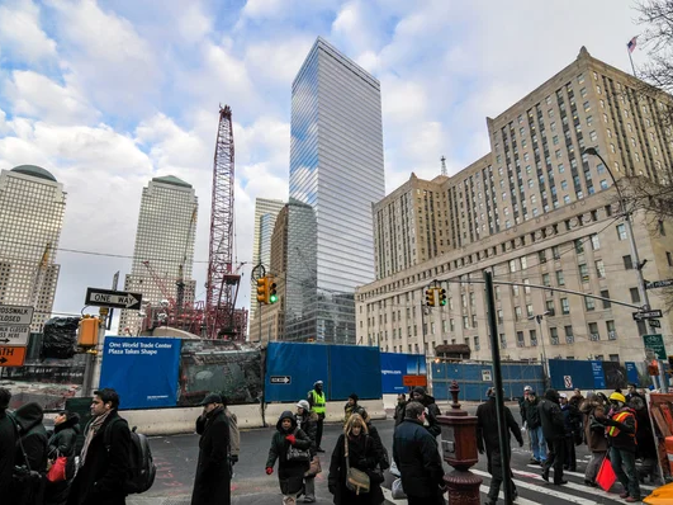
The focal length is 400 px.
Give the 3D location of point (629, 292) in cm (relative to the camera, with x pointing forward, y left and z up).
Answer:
(4621, -3345, -459)

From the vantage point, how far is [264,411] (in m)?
16.6

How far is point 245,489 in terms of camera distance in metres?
8.04

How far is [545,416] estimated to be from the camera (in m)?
9.10

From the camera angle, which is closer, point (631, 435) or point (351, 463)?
point (351, 463)

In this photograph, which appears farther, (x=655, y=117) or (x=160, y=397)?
(x=160, y=397)

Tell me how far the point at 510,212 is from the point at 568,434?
75931 mm

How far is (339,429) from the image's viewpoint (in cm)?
1652

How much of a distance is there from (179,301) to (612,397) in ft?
242

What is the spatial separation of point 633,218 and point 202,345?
161 feet

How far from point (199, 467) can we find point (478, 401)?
1110 inches

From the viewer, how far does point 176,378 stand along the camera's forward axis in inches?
596

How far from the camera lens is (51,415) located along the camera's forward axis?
15.0 meters

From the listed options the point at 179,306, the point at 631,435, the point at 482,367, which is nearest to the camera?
the point at 631,435

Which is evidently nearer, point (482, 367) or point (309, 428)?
point (309, 428)

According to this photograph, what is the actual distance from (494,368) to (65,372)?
17.3 metres

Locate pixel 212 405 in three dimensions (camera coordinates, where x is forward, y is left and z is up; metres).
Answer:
(5.46, 1.74, -2.13)

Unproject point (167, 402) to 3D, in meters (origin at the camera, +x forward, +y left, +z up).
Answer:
(14.80, 6.40, -5.70)

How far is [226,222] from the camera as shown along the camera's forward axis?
6693 cm

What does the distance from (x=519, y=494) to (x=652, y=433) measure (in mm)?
3529

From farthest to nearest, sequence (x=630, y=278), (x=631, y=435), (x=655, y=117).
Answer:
(x=630, y=278)
(x=655, y=117)
(x=631, y=435)

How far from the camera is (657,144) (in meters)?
71.3

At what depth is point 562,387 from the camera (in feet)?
104
